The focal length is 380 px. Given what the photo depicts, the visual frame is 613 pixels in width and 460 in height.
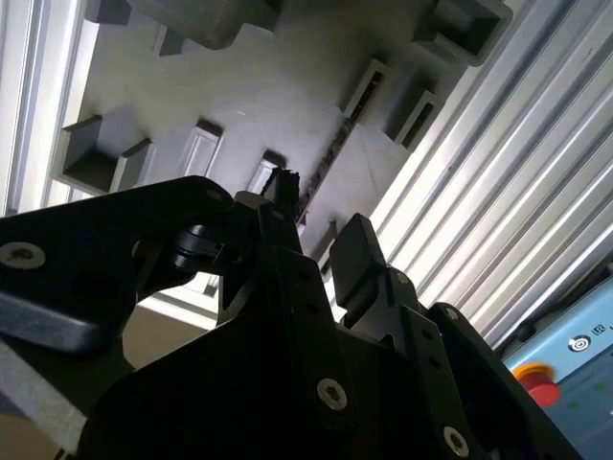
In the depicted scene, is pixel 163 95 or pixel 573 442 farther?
pixel 573 442

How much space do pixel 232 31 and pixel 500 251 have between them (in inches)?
10.85

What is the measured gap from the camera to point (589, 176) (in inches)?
10.78

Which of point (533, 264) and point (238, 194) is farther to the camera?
point (533, 264)

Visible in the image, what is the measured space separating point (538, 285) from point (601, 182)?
0.09 meters

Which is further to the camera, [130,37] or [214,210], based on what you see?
[130,37]

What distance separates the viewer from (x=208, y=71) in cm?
23.1

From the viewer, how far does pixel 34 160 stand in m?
0.26

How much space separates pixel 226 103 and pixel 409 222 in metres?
0.16

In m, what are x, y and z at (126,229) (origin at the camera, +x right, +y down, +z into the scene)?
(-0.038, 0.000, 0.080)

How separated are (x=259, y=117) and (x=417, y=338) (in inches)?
7.58

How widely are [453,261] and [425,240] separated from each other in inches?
1.27

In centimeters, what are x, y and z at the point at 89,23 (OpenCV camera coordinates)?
(-12.9, -12.3, 22.4)

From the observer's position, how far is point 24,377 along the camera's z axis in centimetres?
5.8

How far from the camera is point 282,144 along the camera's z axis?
252 mm

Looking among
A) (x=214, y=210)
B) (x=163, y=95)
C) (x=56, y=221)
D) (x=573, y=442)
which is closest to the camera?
(x=56, y=221)

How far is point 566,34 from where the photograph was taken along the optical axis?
23.1cm

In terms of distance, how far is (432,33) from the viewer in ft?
0.69

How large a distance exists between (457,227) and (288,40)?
18.2 cm

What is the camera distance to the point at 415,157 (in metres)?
0.27

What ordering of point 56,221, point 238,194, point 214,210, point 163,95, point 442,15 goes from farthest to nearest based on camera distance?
point 163,95 > point 442,15 > point 238,194 > point 214,210 > point 56,221

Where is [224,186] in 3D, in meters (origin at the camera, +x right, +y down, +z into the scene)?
(-0.056, -0.030, 0.265)

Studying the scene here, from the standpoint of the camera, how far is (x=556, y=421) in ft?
1.16
